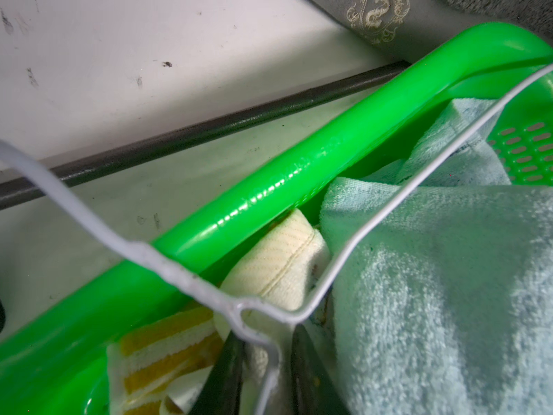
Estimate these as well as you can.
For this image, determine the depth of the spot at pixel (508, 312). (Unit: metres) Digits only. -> 0.102
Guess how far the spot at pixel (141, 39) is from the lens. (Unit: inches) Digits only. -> 6.5
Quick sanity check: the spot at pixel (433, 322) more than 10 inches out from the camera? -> No.
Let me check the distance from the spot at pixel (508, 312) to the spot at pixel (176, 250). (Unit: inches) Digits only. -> 5.3
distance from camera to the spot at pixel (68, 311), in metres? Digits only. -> 0.063
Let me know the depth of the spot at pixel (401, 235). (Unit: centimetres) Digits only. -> 13.6
